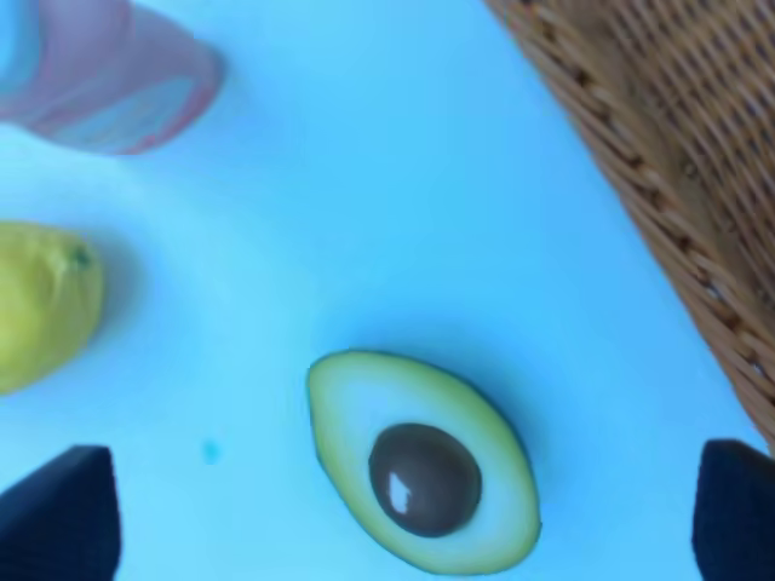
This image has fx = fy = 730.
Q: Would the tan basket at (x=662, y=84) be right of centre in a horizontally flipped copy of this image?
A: No
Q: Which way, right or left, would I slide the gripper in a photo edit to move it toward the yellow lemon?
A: Left
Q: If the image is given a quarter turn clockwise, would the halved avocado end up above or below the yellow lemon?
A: Below
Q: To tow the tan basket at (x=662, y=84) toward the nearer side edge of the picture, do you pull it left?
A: No
